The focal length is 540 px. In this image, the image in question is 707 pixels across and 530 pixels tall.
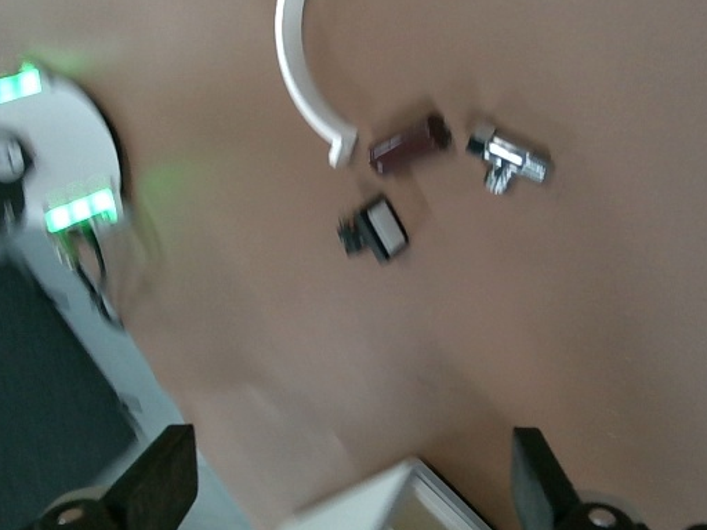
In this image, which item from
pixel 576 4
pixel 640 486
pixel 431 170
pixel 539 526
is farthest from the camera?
pixel 640 486

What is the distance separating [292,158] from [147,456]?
1.280ft

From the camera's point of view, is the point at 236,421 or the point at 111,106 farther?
the point at 236,421

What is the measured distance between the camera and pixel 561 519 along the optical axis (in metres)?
0.109

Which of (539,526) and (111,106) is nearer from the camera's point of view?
(539,526)

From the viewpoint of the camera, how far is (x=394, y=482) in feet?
1.898

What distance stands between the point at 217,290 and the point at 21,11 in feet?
1.228

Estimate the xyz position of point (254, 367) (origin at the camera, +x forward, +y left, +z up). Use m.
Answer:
(0.697, 0.125, -0.131)

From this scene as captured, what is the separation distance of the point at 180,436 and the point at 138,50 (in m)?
0.496

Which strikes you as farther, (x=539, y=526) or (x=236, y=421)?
(x=236, y=421)

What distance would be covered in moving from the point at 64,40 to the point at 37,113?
86mm

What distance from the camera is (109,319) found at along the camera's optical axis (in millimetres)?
843

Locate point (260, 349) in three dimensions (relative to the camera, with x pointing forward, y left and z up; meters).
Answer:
(0.671, 0.114, -0.104)

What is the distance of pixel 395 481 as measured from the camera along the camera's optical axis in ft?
1.897

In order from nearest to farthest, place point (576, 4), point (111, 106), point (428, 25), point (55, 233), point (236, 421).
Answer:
point (576, 4)
point (428, 25)
point (111, 106)
point (55, 233)
point (236, 421)

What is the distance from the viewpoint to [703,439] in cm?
40.8

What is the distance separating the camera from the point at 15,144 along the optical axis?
551mm

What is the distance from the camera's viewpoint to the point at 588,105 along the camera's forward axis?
0.339 meters

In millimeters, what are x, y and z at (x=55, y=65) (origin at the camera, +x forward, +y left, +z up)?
(618, 336, 226)

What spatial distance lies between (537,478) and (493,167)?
294 millimetres

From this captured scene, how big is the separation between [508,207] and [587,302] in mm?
97

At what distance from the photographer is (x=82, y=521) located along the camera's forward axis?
0.109 m

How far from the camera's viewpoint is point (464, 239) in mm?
439
